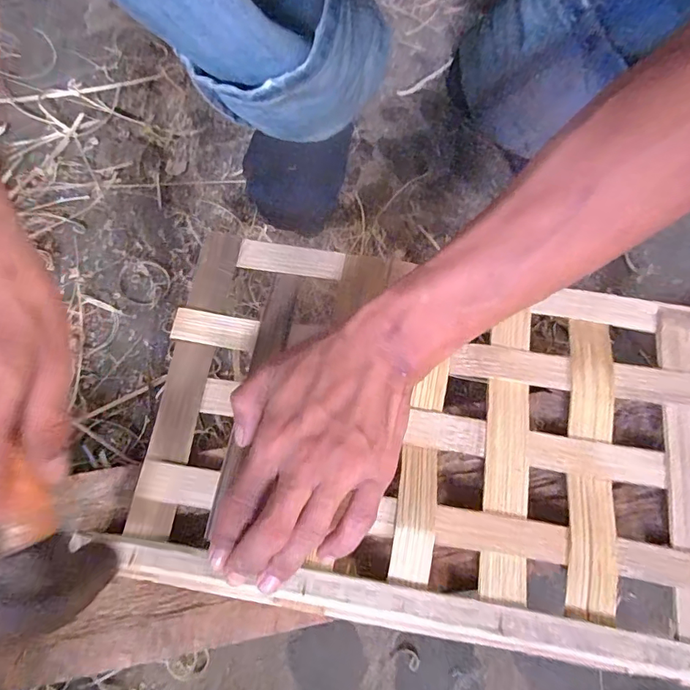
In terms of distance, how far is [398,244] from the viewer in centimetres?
42.8

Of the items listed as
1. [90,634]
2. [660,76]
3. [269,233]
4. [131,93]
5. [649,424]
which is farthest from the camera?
[131,93]

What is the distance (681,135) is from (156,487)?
324 mm

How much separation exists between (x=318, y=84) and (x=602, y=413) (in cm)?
28.1

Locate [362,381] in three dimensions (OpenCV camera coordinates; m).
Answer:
(0.009, 0.020, 0.264)

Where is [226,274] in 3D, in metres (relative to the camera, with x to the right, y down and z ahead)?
(-0.086, -0.051, 0.331)

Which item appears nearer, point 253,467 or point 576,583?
point 253,467

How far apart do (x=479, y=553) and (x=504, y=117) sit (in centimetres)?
34.2

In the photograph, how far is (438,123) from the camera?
47.8 centimetres

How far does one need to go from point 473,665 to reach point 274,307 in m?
0.273

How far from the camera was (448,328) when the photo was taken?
257 millimetres

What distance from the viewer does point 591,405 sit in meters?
0.316

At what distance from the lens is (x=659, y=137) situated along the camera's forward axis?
0.705 ft

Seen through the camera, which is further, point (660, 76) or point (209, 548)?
point (209, 548)

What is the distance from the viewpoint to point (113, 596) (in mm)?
267

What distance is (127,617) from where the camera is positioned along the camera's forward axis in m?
0.264

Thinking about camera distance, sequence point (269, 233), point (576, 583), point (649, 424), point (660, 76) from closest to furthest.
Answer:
point (660, 76) < point (576, 583) < point (649, 424) < point (269, 233)

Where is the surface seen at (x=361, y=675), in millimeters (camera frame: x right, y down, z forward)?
(10, 214, 305)

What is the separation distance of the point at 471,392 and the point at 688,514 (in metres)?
0.146

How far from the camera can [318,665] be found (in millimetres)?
306

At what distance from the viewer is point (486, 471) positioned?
301 millimetres

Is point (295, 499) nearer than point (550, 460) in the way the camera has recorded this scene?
Yes

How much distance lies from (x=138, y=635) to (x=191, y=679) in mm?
64
